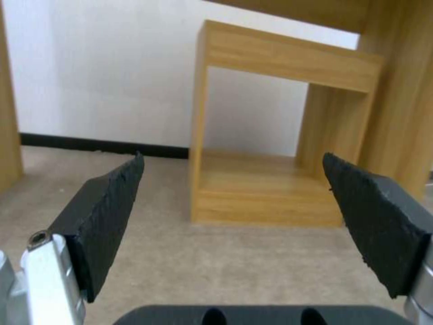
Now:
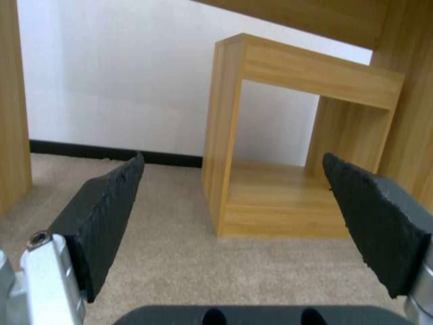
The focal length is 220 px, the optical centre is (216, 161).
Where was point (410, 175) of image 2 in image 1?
[391, 160]
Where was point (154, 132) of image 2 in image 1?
[143, 125]
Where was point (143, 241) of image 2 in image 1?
hidden
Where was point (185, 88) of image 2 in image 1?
[172, 81]
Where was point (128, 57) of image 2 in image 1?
[116, 52]
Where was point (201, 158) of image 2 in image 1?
[187, 149]
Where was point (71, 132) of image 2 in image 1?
[65, 126]
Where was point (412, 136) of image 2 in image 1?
[394, 120]
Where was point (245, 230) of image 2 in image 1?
[219, 217]
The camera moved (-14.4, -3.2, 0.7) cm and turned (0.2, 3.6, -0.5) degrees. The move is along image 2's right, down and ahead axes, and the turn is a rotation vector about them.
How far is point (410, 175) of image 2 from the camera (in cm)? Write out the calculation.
Match in image 1: (391, 160)
Lens distortion: small
With the camera's turn undone = (391, 160) rotated by (-0.2, -3.6, 0.5) degrees = (369, 162)
Parallax in x = 369 - 410 = -41 px
Pixels from centre = 369 - 216 = 153 px
Depth = (focal length × move right - pixels from centre × move ahead) / parallax = (220 × (-14.4) - 153 × 0.7) / (-41) = (-3168 - 107.1) / (-41) = -3275.1 / (-41) = 79.9 cm
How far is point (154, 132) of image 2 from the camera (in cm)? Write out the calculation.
Match in image 1: (143, 125)
Lens distortion: small, but non-square pixels can throw off triangulation
Depth ≈ 116.1 cm
